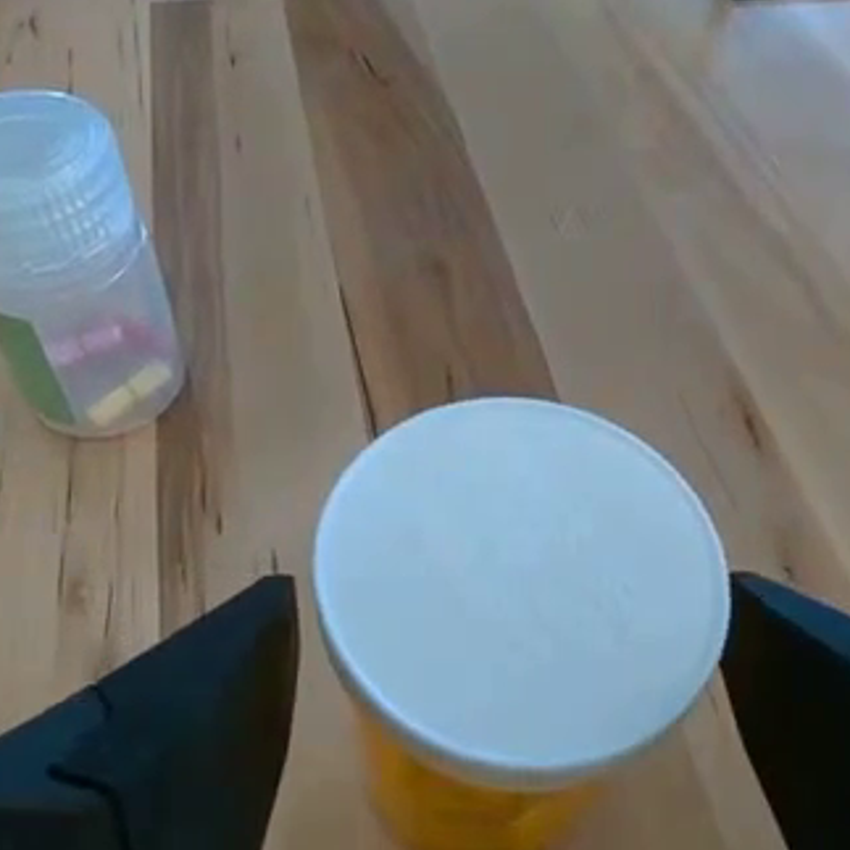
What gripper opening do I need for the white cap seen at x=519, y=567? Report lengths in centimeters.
About 4.4 cm.
